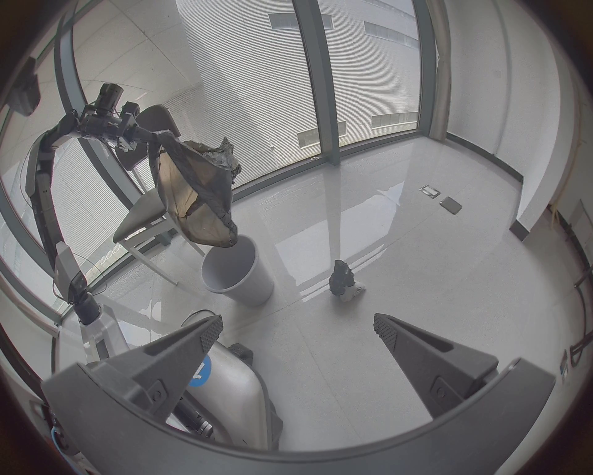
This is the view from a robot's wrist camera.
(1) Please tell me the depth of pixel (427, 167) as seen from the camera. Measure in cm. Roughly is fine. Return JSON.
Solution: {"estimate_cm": 101}
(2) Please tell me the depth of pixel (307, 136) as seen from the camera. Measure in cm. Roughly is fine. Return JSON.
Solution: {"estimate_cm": 115}
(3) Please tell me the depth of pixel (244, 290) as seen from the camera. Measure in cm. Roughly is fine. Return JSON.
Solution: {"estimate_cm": 48}
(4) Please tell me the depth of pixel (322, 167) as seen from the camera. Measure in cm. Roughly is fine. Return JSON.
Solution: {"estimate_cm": 123}
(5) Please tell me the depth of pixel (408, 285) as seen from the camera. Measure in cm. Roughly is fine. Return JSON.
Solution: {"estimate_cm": 54}
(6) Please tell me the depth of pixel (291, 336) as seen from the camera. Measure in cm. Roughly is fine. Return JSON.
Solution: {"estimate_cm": 53}
